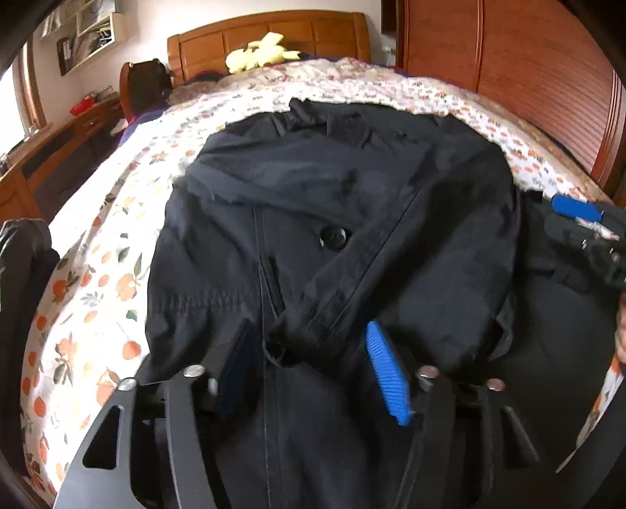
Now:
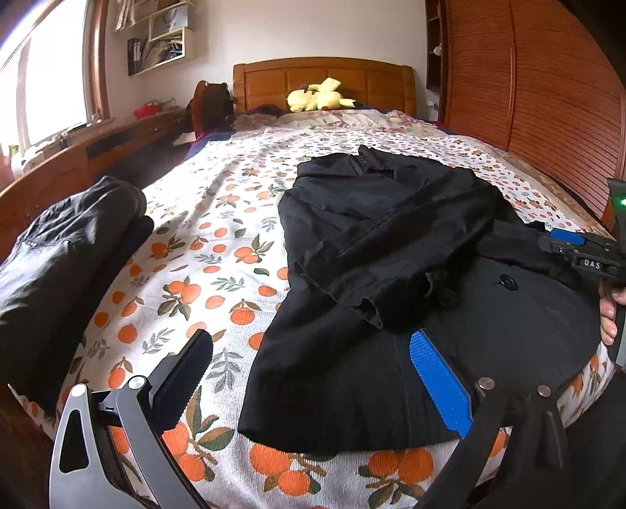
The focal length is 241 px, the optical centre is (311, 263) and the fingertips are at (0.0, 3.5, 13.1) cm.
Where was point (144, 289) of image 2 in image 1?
[44, 352]
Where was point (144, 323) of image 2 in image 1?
[47, 394]
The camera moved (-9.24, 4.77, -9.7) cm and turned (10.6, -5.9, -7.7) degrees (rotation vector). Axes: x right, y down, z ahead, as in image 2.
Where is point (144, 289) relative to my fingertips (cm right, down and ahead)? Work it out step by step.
Same point in image 1: (44, 352)
Lens distortion: too large to triangulate
Depth ≈ 22.6 cm
Right of the camera ≈ -19.0 cm
Down from the camera ≈ 3.0 cm
From the fingertips = (right, down, depth) - fingertips = (-19.0, 3.0, 22.6) - (0.0, 3.5, 13.1) = (-19.0, -0.5, 9.5) cm
Between the fingers? no
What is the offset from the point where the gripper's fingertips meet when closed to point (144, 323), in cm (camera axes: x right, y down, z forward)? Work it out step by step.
Same point in image 1: (47, 394)
Lens distortion: too large to triangulate
Depth ≈ 18.9 cm
Right of the camera ≈ -16.3 cm
Down from the camera ≈ 5.8 cm
From the fingertips = (right, down, depth) - fingertips = (-16.3, 5.8, 18.9) - (0.0, 3.5, 13.1) = (-16.3, 2.3, 5.8) cm
Between the fingers? no
